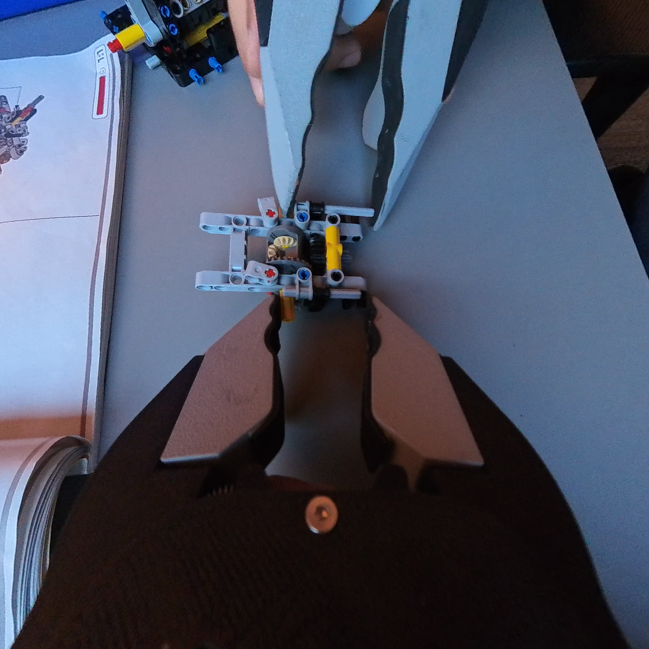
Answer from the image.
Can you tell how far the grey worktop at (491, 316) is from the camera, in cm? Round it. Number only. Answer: 15
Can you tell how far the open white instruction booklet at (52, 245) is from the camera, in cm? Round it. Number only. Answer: 16
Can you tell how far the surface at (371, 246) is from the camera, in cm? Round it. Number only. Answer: 16
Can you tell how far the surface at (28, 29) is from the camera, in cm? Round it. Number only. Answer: 20
